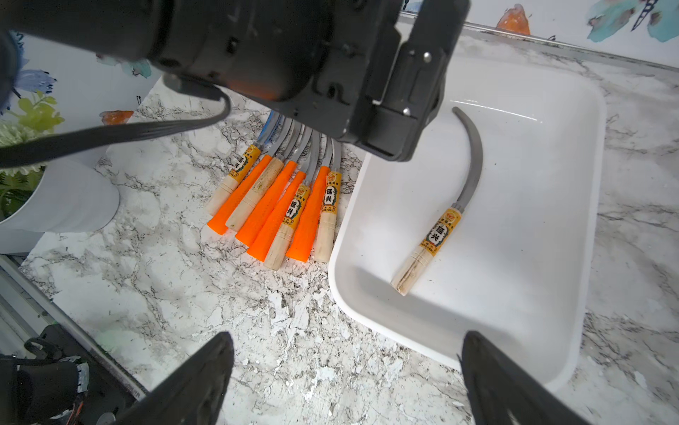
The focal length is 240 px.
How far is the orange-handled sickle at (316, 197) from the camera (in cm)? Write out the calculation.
Physical span ~ 15.4 cm
Opposite edges: (296, 259), (329, 162)
Span in pixels = sqrt((329 - 296)**2 + (259 - 162)**2) = 102 px
Depth = focal length * physical span / span in pixels = 240 * 15.4 / 102 = 36.2 cm
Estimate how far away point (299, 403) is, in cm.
30.2
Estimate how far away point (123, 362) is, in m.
0.352
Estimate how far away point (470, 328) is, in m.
0.293
